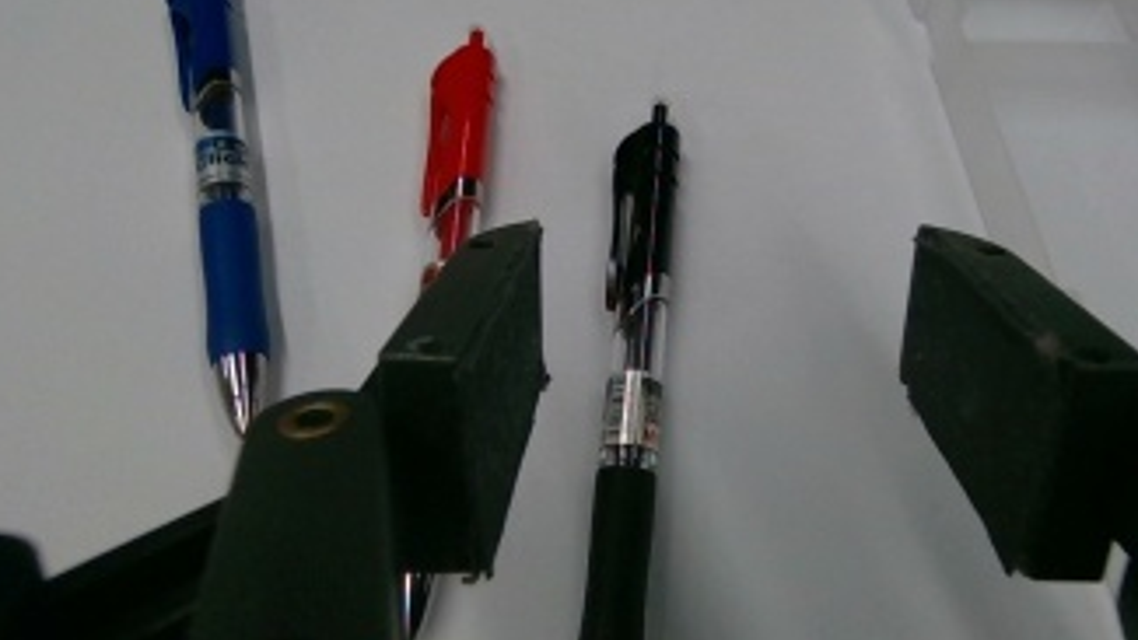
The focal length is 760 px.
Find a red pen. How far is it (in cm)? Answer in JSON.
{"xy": [460, 134], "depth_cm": 18.7}
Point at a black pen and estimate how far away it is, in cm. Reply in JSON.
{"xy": [642, 309], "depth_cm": 16.6}
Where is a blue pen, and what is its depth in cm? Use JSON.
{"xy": [218, 208], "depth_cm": 17.0}
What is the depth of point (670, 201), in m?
0.182
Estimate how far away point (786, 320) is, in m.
0.176
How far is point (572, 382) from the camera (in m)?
0.165
